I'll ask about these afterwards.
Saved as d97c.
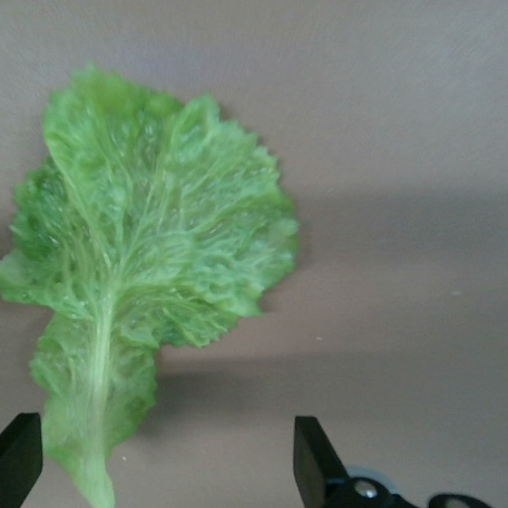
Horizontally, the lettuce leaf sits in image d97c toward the left.
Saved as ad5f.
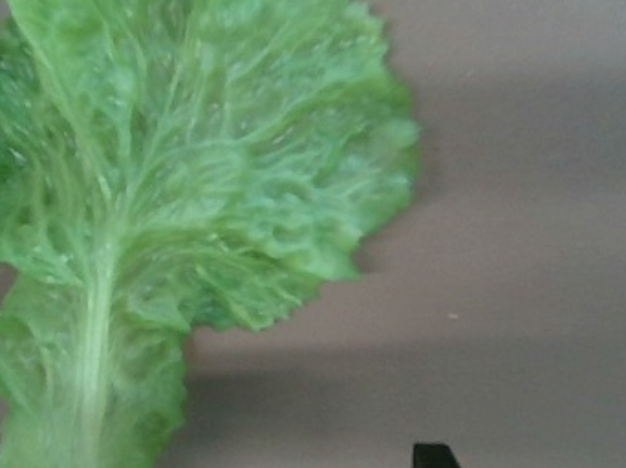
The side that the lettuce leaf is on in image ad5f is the left.
